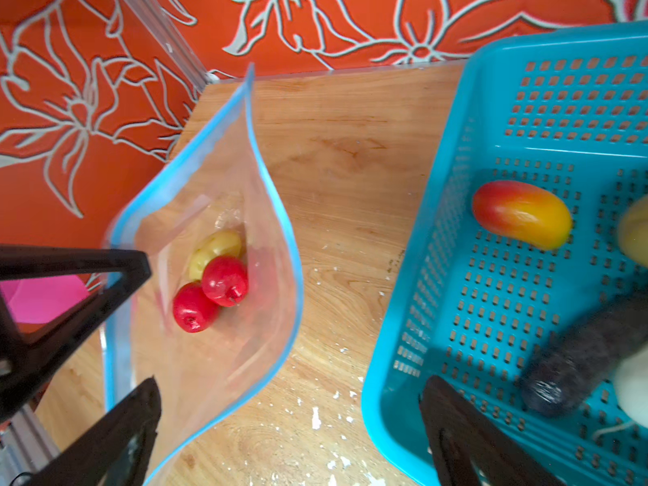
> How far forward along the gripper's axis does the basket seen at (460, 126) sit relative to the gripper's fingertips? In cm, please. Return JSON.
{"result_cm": 19.7}
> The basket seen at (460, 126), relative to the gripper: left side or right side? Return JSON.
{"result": "right"}
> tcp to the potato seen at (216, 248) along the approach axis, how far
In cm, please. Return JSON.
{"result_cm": 27.6}
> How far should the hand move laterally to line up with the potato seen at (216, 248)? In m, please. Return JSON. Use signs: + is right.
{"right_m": -0.104}
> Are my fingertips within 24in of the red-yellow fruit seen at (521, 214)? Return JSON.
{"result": true}
